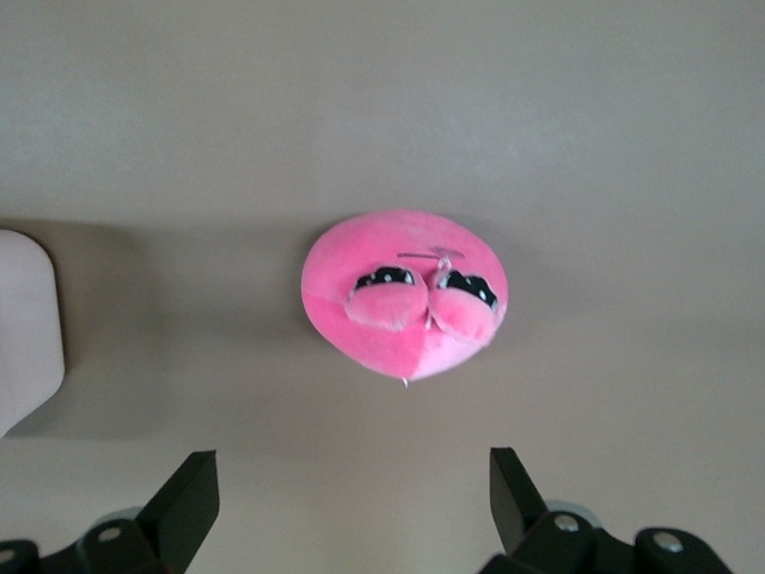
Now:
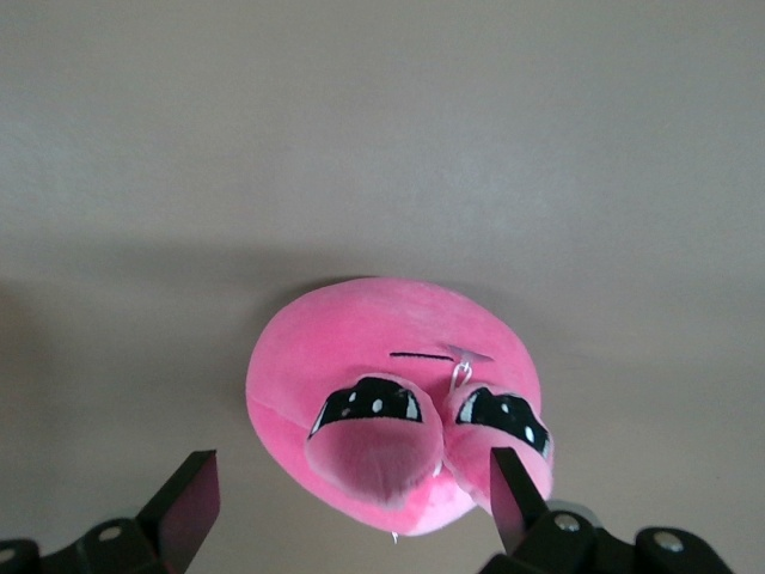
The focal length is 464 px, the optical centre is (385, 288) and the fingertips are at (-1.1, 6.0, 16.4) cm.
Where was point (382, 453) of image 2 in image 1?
[390, 300]
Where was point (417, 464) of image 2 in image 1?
[411, 305]
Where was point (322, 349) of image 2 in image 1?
[352, 254]
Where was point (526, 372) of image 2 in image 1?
[494, 270]
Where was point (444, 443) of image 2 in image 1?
[428, 297]
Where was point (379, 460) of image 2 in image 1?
[389, 304]
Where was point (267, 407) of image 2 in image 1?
[317, 296]
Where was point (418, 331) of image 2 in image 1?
[416, 241]
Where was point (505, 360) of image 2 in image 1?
[477, 260]
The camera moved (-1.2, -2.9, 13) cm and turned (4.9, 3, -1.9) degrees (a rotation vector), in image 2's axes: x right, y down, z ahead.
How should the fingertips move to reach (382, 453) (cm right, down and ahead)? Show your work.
Match in image 1: (390, 300)
Lens distortion: small
With the camera's turn undone = (390, 300) rotated by (-4.9, -3, 1.9) degrees = (365, 340)
Shift in y = 340 - 453 = -113 px
Pixels from centre = 340 - 288 = 52 px
Depth = (focal length * move down - pixels from centre * move ahead) / shift = (464 * (-2.9) - 52 * 13) / (-113) = (-1345.6 - 676) / (-113) = -2021.6 / (-113) = 17.9 cm
Right of the camera = (x - centre x) * depth / focal length = (382 - 385) * 17.9 / 464 = -0.1 cm
Down from the camera = (y - centre y) * depth / focal length = (453 - 288) * 17.9 / 464 = 6.4 cm
From the fingertips = (right, down, depth) - fingertips = (-0.1, 6.4, 17.9) - (-1.1, 6.0, 16.4) = (1.0, 0.4, 1.5) cm
If I closed now, would that point be between the fingertips? no
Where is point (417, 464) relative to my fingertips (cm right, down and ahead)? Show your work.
Match in image 1: (411, 305)
Lens distortion: small
With the camera's turn undone = (411, 305) rotated by (-4.9, -3, 1.9) degrees = (386, 345)
Shift in y = 345 - 464 = -119 px
Pixels from centre = 345 - 288 = 57 px
Depth = (focal length * move down - pixels from centre * move ahead) / shift = (464 * (-2.9) - 57 * 13) / (-119) = (-1345.6 - 741) / (-119) = -2086.6 / (-119) = 17.5 cm
Right of the camera = (x - centre x) * depth / focal length = (417 - 385) * 17.5 / 464 = 1.2 cm
Down from the camera = (y - centre y) * depth / focal length = (464 - 288) * 17.5 / 464 = 6.6 cm
From the fingertips = (right, down, depth) - fingertips = (1.2, 6.6, 17.5) - (-1.1, 6.0, 16.4) = (2.3, 0.6, 1.1) cm
If I closed now, would that point be between the fingertips? maybe
